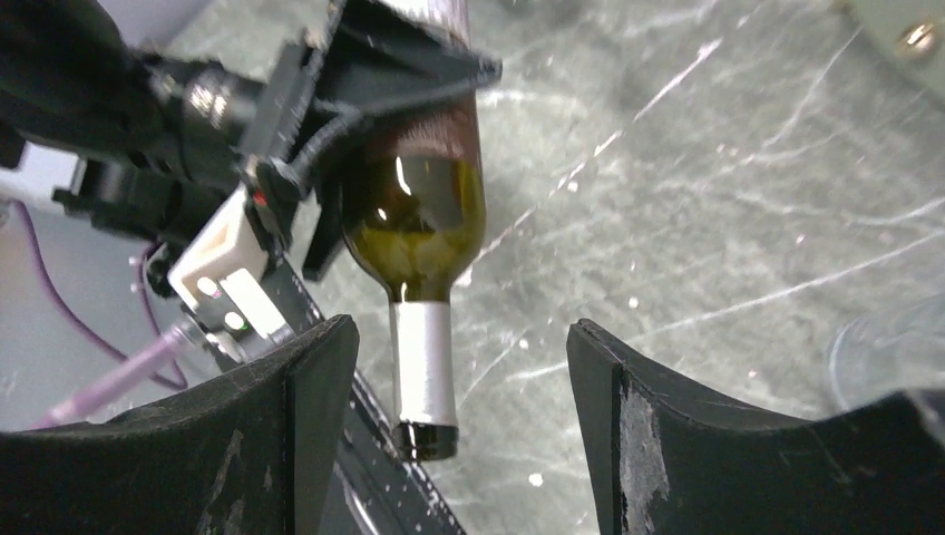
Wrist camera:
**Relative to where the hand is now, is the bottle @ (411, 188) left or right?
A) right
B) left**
B

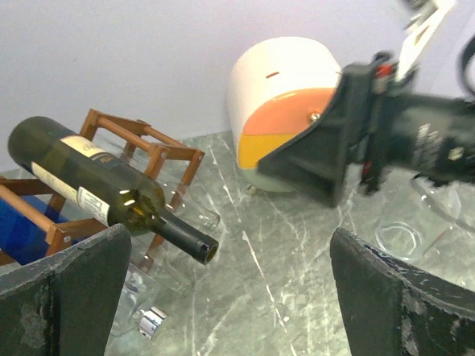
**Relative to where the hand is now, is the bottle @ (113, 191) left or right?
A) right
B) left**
B

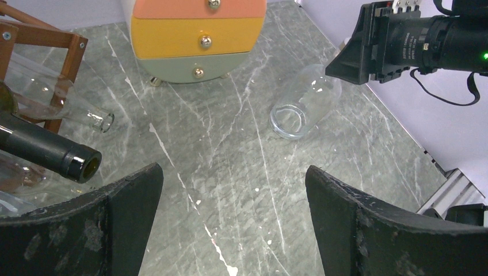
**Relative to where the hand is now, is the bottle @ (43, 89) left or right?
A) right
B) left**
B

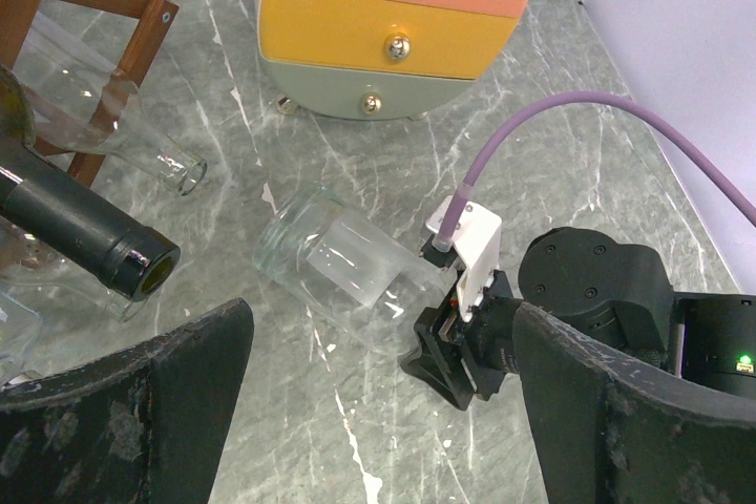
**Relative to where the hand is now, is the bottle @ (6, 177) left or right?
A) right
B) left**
B

